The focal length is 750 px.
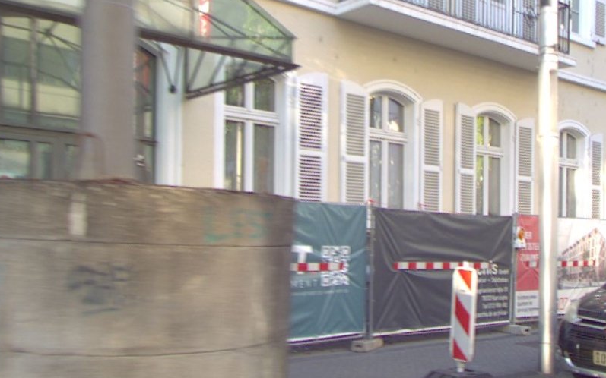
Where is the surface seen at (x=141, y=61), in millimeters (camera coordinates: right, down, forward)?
(-977, -741, 4668)

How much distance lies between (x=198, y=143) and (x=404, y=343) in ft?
13.2

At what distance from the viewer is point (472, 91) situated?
44.3 feet

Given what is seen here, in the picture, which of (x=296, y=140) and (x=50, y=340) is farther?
(x=296, y=140)

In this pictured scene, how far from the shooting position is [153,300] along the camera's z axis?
3630 millimetres

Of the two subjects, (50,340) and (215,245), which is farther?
(215,245)

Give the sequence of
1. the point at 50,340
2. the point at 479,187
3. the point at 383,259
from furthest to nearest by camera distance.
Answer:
the point at 479,187
the point at 383,259
the point at 50,340

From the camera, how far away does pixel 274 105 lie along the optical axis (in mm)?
11049

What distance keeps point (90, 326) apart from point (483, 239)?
31.4ft

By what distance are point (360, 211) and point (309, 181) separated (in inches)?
34.6

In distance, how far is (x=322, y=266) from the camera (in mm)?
10007

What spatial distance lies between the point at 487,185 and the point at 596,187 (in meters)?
3.46

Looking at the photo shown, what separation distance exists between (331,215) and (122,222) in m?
6.70

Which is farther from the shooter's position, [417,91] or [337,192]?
[417,91]

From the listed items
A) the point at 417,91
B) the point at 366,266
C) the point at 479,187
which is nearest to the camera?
the point at 366,266

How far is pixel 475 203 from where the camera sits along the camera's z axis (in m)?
13.4

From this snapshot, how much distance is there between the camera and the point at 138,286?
362 centimetres

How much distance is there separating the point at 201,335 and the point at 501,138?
11.5 meters

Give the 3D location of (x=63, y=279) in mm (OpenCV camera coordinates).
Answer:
(-1122, 413, 3559)

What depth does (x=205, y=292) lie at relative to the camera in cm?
378

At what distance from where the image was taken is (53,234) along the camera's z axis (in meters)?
3.57

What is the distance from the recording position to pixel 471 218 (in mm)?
12032

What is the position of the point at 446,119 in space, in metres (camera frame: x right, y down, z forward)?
(2.49, -1.15, 13.08)
